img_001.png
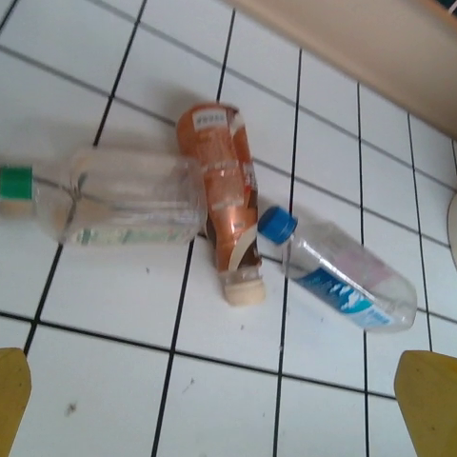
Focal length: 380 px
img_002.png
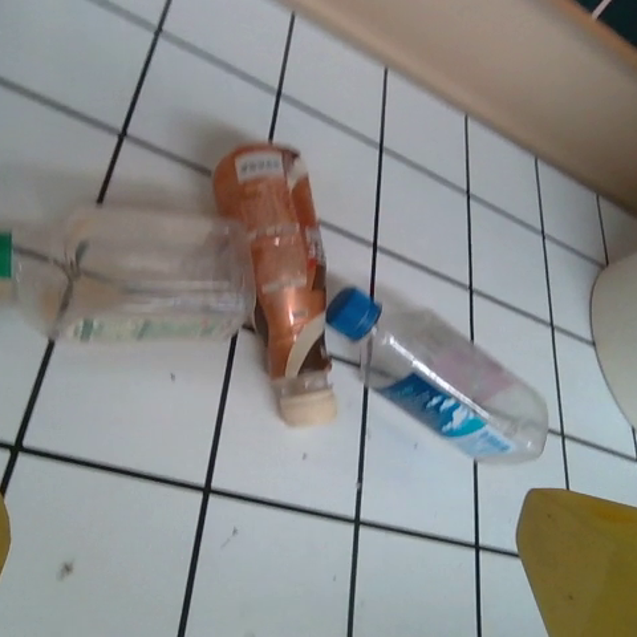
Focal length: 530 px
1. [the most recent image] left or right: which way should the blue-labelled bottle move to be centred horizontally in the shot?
Left.
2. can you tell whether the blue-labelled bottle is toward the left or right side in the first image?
Right.
